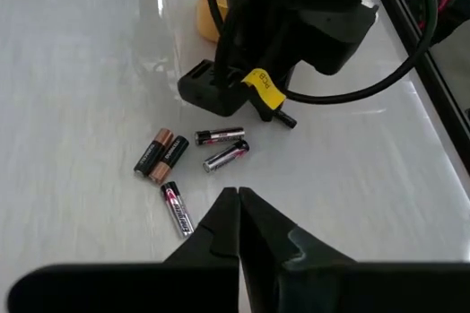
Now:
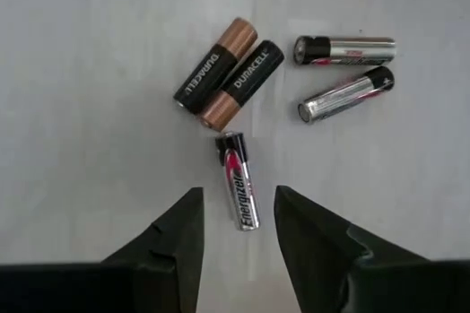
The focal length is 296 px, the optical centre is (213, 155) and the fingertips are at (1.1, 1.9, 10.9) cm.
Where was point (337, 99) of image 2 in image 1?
[221, 158]
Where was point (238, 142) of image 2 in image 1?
[172, 185]
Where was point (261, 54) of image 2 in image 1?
[176, 141]
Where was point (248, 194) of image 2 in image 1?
[183, 212]
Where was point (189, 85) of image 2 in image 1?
[142, 160]
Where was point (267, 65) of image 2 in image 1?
[180, 146]
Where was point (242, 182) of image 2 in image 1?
[178, 206]
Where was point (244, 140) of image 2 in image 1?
[176, 184]
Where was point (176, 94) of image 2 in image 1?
[135, 167]
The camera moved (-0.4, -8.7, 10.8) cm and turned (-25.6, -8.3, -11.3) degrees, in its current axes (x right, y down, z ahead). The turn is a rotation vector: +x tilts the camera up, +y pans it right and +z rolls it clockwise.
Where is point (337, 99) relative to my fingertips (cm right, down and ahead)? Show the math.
Match in image 1: (221, 158)
Lens distortion: small
Without the rotation = (221, 158) rotated by (25.6, 8.3, 11.3) degrees = (281, 23)
Disparity in y = 23 − 99 = -76 px
Pixels from centre = 23 − 155 = -132 px
Depth = (focal length × move down − pixels from centre × move ahead) ÷ disparity = (296 × (-8.7) − (-132) × 10.8) ÷ (-76) = (-2575.2 − (-1425.6)) ÷ (-76) = -1149.6 ÷ (-76) = 15.1 cm
Right of the camera = (x − centre x) × depth ÷ focal length = (337 − 213) × 15.1 ÷ 296 = 6.3 cm
Down from the camera = (y − centre y) × depth ÷ focal length = (99 − 155) × 15.1 ÷ 296 = -2.9 cm
Offset = (right, down, depth) − fingertips = (6.3, -2.9, 15.1) − (1.1, 1.9, 10.9) = (5.2, -4.8, 4.2) cm
Between the fingers? no
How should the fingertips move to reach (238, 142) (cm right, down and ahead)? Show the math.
Match in image 1: (172, 185)
Lens distortion: small
Without the rotation = (172, 185) rotated by (25.6, 8.3, 11.3) degrees = (223, 44)
Disparity in y = 44 − 142 = -98 px
Pixels from centre = 44 − 155 = -111 px
Depth = (focal length × move down − pixels from centre × move ahead) ÷ disparity = (296 × (-8.7) − (-111) × 10.8) ÷ (-98) = (-2575.2 − (-1198.8)) ÷ (-98) = -1376.4 ÷ (-98) = 14.0 cm
Right of the camera = (x − centre x) × depth ÷ focal length = (238 − 213) × 14.0 ÷ 296 = 1.2 cm
Down from the camera = (y − centre y) × depth ÷ focal length = (142 − 155) × 14.0 ÷ 296 = -0.6 cm
Offset = (right, down, depth) − fingertips = (1.2, -0.6, 14.0) − (1.1, 1.9, 10.9) = (0.1, -2.5, 3.1) cm
Between the fingers? no
